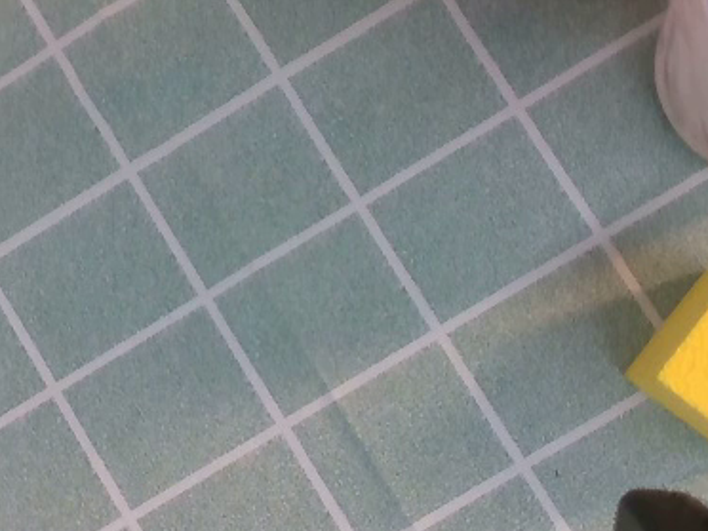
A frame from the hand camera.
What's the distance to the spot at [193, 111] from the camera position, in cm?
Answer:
32.1 centimetres
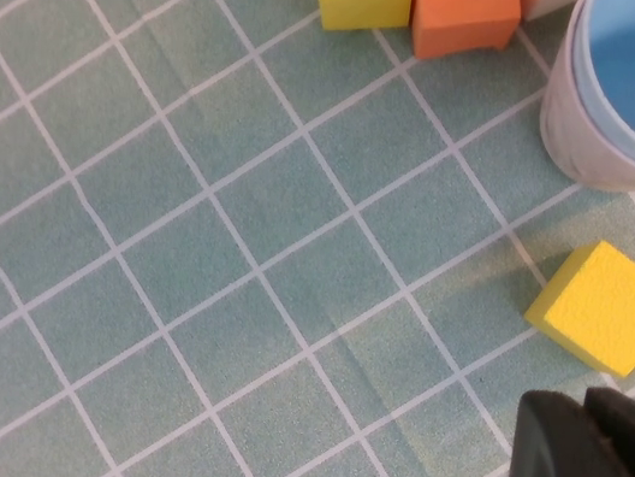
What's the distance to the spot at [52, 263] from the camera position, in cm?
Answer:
32.2 centimetres
